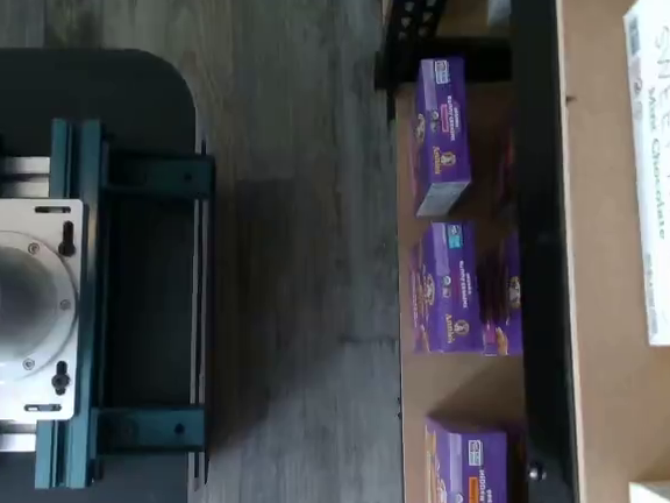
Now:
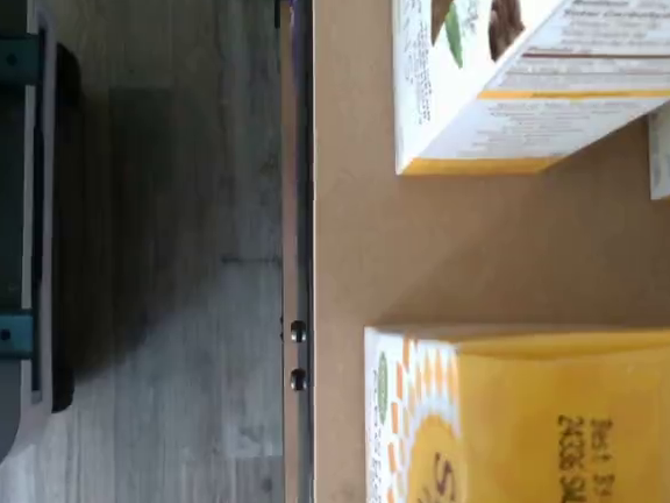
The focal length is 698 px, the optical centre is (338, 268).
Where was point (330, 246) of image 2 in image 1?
[594, 410]
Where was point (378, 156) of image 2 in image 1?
[632, 330]
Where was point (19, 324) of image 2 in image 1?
[192, 418]
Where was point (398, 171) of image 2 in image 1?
[651, 342]
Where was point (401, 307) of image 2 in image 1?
[660, 466]
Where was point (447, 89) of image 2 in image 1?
out of view
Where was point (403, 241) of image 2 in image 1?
[658, 406]
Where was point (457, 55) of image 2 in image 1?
out of view
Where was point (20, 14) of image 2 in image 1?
[189, 134]
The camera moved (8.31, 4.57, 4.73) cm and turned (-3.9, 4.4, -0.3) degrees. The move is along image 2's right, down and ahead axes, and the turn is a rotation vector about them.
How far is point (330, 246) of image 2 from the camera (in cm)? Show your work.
Same point in image 1: (594, 410)
Lens distortion: small
Without the rotation = (594, 410) rotated by (3.9, -4.4, 0.3) degrees = (532, 359)
Shift in x = 532 − 330 = 202 px
Pixels from centre = 532 − 338 = 194 px
Depth = (focal length × move right − pixels from centre × move ahead) / shift = (698 × 8.31 − 194 × 4.73) / 202 = (5800.38 − 917.62) / 202 = 4882.76 / 202 = 24.2 cm
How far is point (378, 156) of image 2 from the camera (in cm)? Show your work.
Same point in image 1: (632, 330)
Lens distortion: small
Without the rotation = (632, 330) rotated by (3.9, -4.4, 0.3) degrees = (570, 283)
Shift in x = 570 − 378 = 192 px
Pixels from centre = 570 − 338 = 232 px
Depth = (focal length × move right − pixels from centre × move ahead) / shift = (698 × 8.31 − 232 × 4.73) / 192 = (5800.38 − 1097.36) / 192 = 4703.02 / 192 = 24.5 cm
